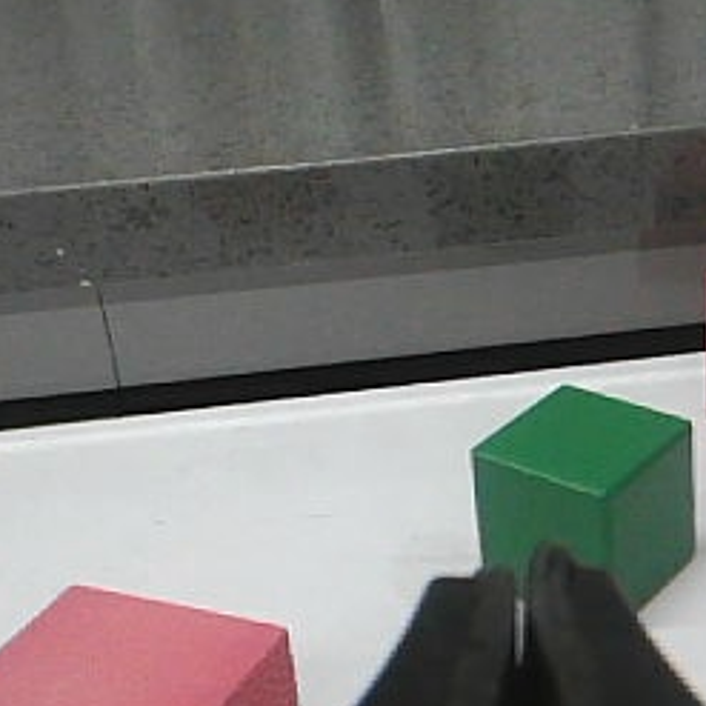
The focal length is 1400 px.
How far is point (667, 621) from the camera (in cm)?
41.2
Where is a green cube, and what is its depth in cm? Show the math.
Position in the image: (587, 473)
Opposite edges: (472, 462), (691, 517)
Size in the image = √((691 − 472)² + (517 − 462)²) = 226 px
Real size ≈ 6.9 cm
Depth = focal length × real size / size in the image = 1400 × 6.9 / 226 = 42.7 cm
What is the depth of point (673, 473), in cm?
41.4
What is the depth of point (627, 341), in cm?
56.7
